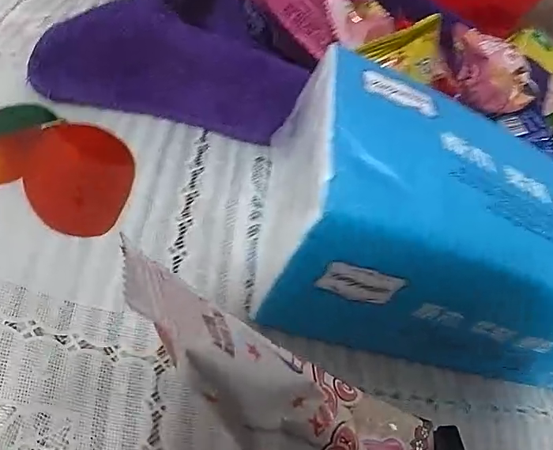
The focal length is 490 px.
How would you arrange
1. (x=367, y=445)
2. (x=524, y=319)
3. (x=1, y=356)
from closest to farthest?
(x=367, y=445), (x=1, y=356), (x=524, y=319)

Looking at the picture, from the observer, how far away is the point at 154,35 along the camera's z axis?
17.3 centimetres

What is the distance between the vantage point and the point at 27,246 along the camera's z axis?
13.8cm

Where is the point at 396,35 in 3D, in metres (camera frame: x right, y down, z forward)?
(0.045, -0.078, 0.184)

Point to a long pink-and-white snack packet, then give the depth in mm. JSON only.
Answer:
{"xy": [275, 392], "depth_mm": 83}

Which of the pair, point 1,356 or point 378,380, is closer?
point 1,356

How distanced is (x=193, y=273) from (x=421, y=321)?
2.93 inches

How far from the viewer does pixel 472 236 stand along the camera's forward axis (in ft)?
0.417

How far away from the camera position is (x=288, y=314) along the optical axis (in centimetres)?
14.5

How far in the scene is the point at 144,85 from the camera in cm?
18.4

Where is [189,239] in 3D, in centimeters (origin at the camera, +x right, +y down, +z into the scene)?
(-3.0, 0.4, 16.4)

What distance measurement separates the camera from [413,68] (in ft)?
0.624

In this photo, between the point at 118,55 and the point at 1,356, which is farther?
the point at 118,55

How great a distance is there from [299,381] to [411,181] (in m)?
0.068

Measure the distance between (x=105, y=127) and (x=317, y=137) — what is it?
3.55 inches

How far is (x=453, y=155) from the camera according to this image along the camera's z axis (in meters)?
0.144

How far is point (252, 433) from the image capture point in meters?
0.082

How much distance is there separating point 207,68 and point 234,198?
0.052 meters
